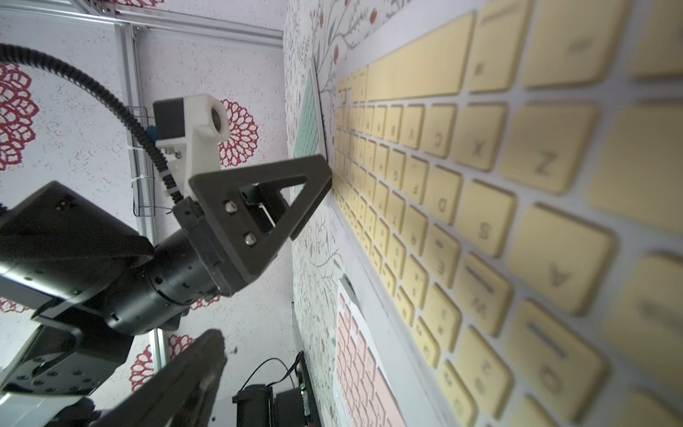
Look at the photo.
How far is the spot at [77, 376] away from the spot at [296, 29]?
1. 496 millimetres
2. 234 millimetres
1

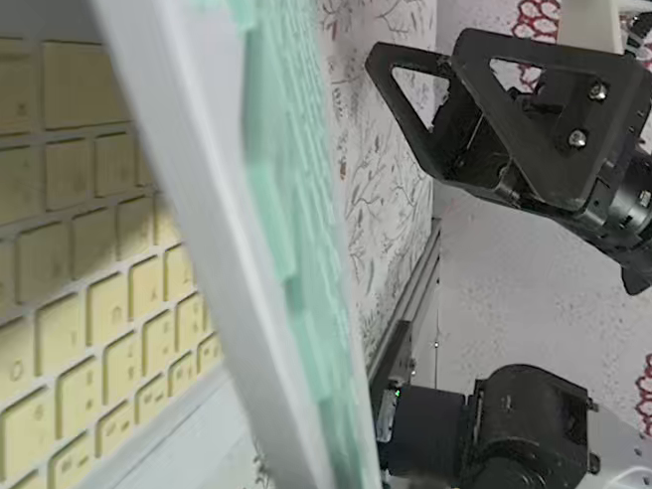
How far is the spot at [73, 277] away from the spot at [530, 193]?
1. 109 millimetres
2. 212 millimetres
2

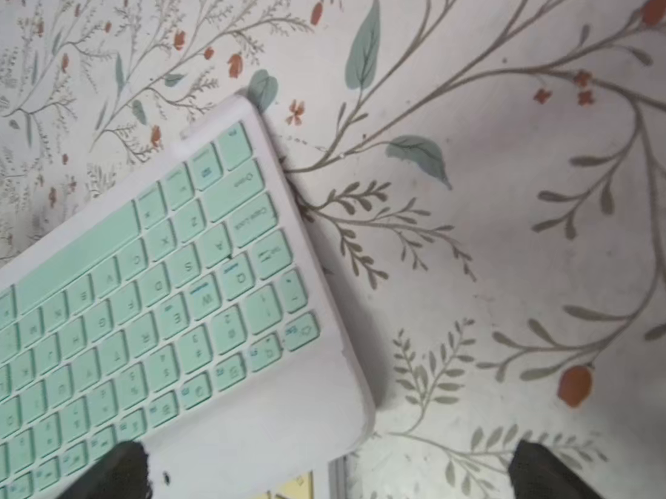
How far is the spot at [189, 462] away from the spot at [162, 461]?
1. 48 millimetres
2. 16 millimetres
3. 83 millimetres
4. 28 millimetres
2

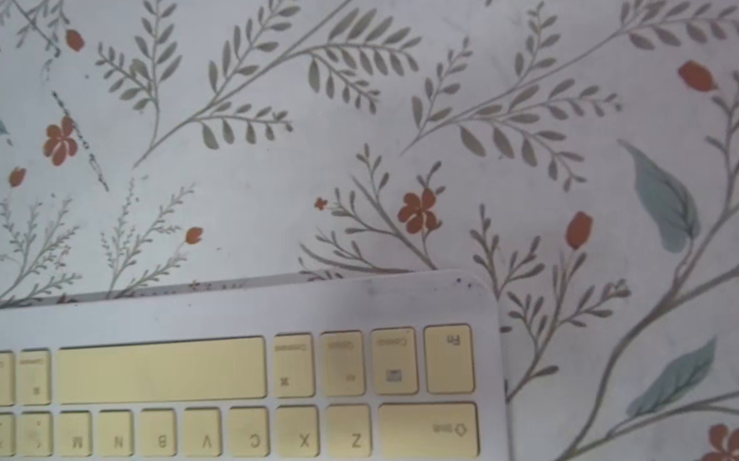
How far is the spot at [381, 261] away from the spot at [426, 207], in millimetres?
21 millimetres

